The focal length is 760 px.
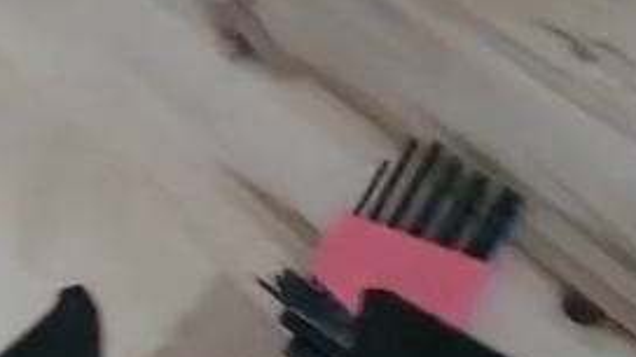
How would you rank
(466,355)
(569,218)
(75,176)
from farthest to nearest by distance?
1. (75,176)
2. (569,218)
3. (466,355)

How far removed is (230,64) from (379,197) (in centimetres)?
5.6

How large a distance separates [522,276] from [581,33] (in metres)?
0.053

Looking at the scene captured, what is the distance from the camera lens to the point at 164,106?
0.212m

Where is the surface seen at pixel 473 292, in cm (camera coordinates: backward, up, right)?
(-17.4, -2.5, 3.3)

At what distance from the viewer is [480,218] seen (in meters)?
0.177

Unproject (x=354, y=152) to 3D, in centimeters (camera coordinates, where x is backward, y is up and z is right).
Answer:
(-19.0, 0.6, 0.8)

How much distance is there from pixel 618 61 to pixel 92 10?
0.144 m

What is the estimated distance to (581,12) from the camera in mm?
175

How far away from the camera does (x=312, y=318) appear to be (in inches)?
7.32

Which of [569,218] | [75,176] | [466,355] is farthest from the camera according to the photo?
[75,176]

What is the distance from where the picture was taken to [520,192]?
0.574ft

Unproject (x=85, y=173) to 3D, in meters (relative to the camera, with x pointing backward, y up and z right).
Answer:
(-0.220, 0.002, -0.070)

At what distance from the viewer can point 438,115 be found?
18.4 centimetres

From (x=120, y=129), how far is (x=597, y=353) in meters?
0.134

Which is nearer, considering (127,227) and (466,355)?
(466,355)

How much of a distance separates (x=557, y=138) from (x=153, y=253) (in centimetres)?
10.6

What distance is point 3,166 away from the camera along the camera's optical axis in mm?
233

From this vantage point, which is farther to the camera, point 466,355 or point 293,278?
point 293,278

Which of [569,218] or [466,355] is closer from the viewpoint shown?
[466,355]

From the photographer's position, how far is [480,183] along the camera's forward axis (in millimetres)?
178

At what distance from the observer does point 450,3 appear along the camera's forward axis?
7.32 inches

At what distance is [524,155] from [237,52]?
3.07 inches
